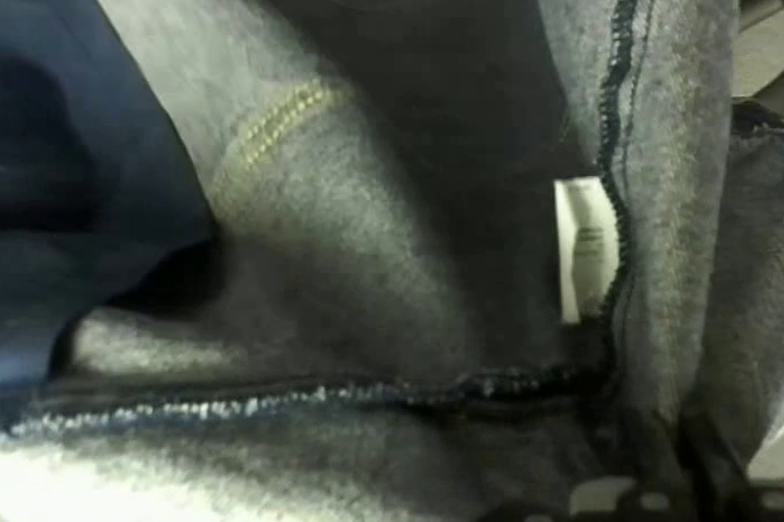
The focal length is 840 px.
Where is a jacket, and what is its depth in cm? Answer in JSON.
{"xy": [390, 242], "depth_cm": 18.1}
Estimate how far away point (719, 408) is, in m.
0.163
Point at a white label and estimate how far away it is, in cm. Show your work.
Position in the image: (588, 251)
Opposite edges: (585, 177), (592, 318)
Apparent span = sqrt((592 - 585)^2 + (318 - 177)^2) = 141 px
Real span ≈ 2.9 cm
Depth = focal length * real span / apparent span = 840 * 2.9 / 141 = 17.3 cm
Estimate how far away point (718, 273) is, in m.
0.172
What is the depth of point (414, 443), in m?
0.157
